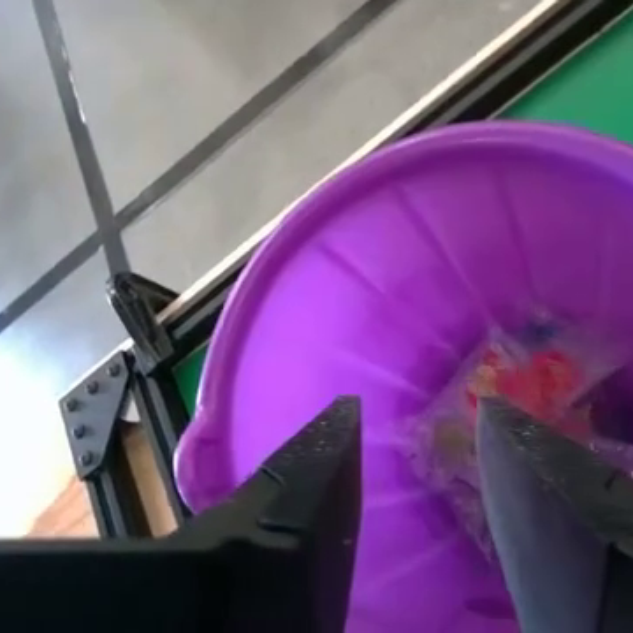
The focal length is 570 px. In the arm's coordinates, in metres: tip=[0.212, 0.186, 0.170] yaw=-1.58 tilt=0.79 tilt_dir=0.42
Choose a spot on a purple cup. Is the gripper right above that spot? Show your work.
Purple cup: pixel (327, 352)
Going straight down, the gripper lands at: (540, 483)
Gap right in the picture ≈ -0.065 m
Gap up in the picture ≈ 0.046 m
Picture right, in the arm's axes = (cos(yaw), sin(yaw)) = (cos(-1.58), sin(-1.58)) = (-0.009, -1.000)
Picture up, in the arm's axes = (-sin(yaw), cos(yaw)) = (1.000, -0.009)
Move = gap right × picture right + gap up × picture up = -0.065 × (-0.009, -1.000) + 0.046 × (1.000, -0.009) = (0.047, 0.065) m
Goal = tip + move = (0.212, 0.186) + (0.047, 0.065) = (0.259, 0.251) m
Distance to move = √(0.047² + 0.065²) = 0.080 m
Lined up (within 0.02 m)? 0.080 ≥ 0.02, so no
